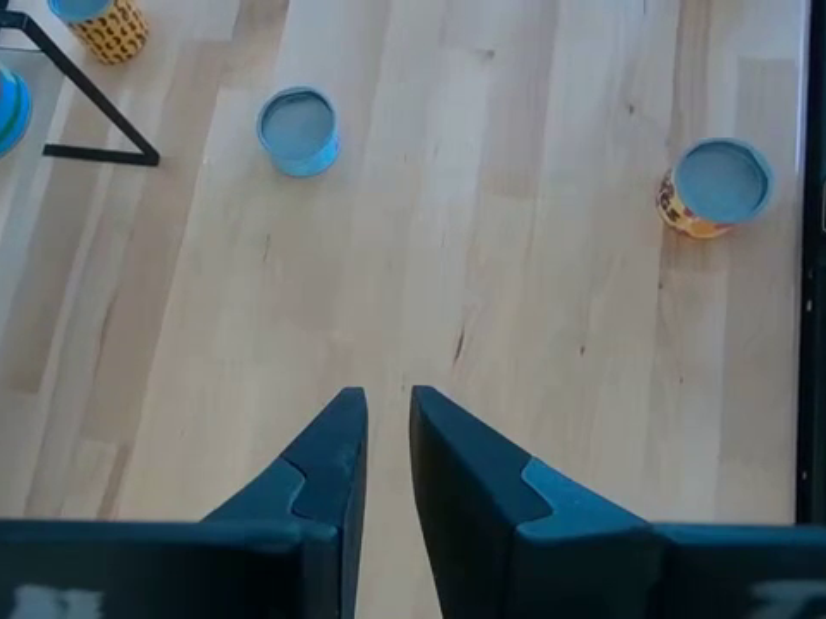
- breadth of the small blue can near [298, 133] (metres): 0.07
